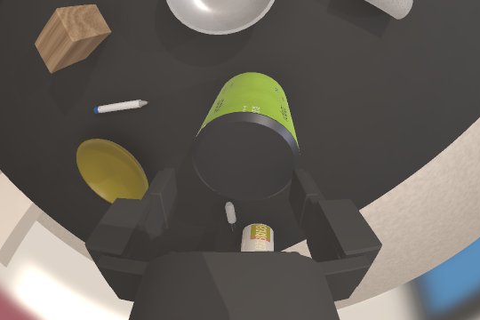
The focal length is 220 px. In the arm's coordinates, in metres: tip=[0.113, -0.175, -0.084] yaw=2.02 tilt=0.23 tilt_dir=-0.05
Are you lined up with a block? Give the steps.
Block: at (71, 36)
Going straight down, the gripper lands at: (236, 171)
Error right in the picture ~ -0.158 m
Error up in the picture ~ 0.102 m
Picture right, in the arm's axes = (cos(yaw), sin(yaw)) = (cos(2.02), sin(2.02)) = (-0.434, 0.901)
Picture up, in the arm's axes = (-sin(yaw), cos(yaw)) = (-0.901, -0.434)
Move = error right * picture right + error up * picture up = -0.158 * (-0.434, 0.901) + 0.102 * (-0.901, -0.434) = (-0.023, -0.187) m
Target = tip + move = (0.113, -0.175) + (-0.023, -0.187) = (0.090, -0.362) m
Length of the move = sqrt((-0.023)**2 + (-0.187)**2) = 0.188 m
Lined up (within 0.02 m)? 0.188 >= 0.02, so no
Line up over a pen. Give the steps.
Pen: at (120, 106)
Going straight down, the gripper lands at: (236, 171)
Error right in the picture ~ -0.155 m
Error up in the picture ~ 0.004 m
Picture right, in the arm's axes = (cos(yaw), sin(yaw)) = (cos(2.02), sin(2.02)) = (-0.434, 0.901)
Picture up, in the arm's axes = (-sin(yaw), cos(yaw)) = (-0.901, -0.434)
Move = error right * picture right + error up * picture up = -0.155 * (-0.434, 0.901) + 0.004 * (-0.901, -0.434) = (0.064, -0.141) m
Target = tip + move = (0.113, -0.175) + (0.064, -0.141) = (0.177, -0.316) m
Length of the move = sqrt(0.064**2 + (-0.141)**2) = 0.155 m
Already lined up (within 0.02 m)? 0.155 >= 0.02, so no
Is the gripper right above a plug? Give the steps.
Plug: at (231, 215)
Going straight down, the gripper lands at: (236, 171)
Error right in the picture ~ -0.016 m
Error up in the picture ~ -0.169 m
Picture right, in the arm's axes = (cos(yaw), sin(yaw)) = (cos(2.02), sin(2.02)) = (-0.434, 0.901)
Picture up, in the arm's axes = (-sin(yaw), cos(yaw)) = (-0.901, -0.434)
Move = error right * picture right + error up * picture up = -0.016 * (-0.434, 0.901) + (-0.169) * (-0.901, -0.434) = (0.159, 0.059) m
Target = tip + move = (0.113, -0.175) + (0.159, 0.059) = (0.272, -0.116) m
Length of the move = sqrt(0.159**2 + 0.059**2) = 0.170 m
Lined up (within 0.02 m)? 0.170 >= 0.02, so no
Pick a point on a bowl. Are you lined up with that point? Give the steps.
Bowl: at (111, 170)
Going straight down, the gripper lands at: (236, 171)
Error right in the picture ~ -0.213 m
Error up in the picture ~ -0.107 m
Picture right, in the arm's axes = (cos(yaw), sin(yaw)) = (cos(2.02), sin(2.02)) = (-0.434, 0.901)
Picture up, in the arm's axes = (-sin(yaw), cos(yaw)) = (-0.901, -0.434)
Move = error right * picture right + error up * picture up = -0.213 * (-0.434, 0.901) + (-0.107) * (-0.901, -0.434) = (0.189, -0.145) m
Target = tip + move = (0.113, -0.175) + (0.189, -0.145) = (0.302, -0.320) m
Length of the move = sqrt(0.189**2 + (-0.145)**2) = 0.238 m
Lined up (within 0.02 m)? 0.238 >= 0.02, so no
